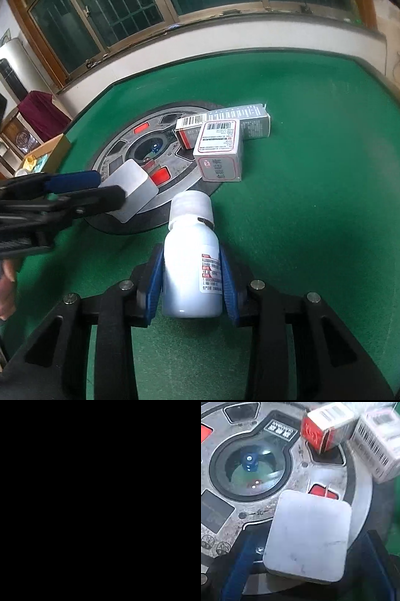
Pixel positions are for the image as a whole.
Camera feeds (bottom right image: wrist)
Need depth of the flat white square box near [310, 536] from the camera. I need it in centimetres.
13 cm
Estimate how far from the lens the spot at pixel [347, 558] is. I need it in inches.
6 in
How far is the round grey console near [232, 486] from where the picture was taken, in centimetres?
17 cm
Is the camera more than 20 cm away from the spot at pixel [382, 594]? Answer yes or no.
No
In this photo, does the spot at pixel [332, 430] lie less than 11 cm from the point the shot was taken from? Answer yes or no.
No
